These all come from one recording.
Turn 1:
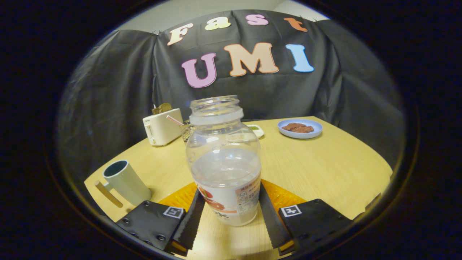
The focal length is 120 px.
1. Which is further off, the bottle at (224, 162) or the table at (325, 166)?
The table.
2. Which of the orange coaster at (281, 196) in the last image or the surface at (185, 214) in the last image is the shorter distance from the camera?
The surface at (185, 214) in the last image.
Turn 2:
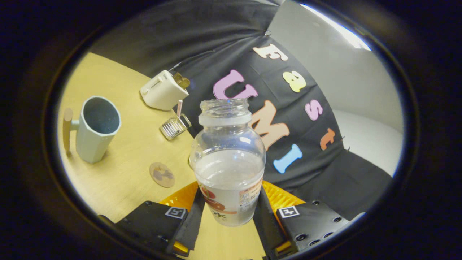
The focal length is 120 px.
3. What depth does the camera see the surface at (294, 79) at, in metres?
0.930 m.
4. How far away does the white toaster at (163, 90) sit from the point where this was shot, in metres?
0.380 m.
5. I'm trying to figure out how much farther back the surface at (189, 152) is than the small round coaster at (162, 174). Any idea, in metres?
0.253 m.
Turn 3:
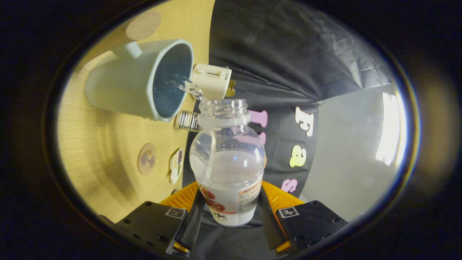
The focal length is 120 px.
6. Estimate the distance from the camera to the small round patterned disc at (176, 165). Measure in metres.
0.406 m.
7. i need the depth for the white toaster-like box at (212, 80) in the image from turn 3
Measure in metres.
0.393 m.
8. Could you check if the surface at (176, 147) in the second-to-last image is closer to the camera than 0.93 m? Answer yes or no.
Yes.
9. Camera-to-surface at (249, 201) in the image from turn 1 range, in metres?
0.095 m.
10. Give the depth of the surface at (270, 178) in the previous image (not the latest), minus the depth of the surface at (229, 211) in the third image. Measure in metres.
0.752 m.
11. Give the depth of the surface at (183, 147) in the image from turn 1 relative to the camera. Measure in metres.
0.439 m.
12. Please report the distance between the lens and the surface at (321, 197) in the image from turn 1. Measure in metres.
0.131 m.
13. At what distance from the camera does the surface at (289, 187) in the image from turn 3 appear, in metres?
1.034 m.
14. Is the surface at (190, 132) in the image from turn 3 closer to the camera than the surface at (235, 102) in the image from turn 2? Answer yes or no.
No.
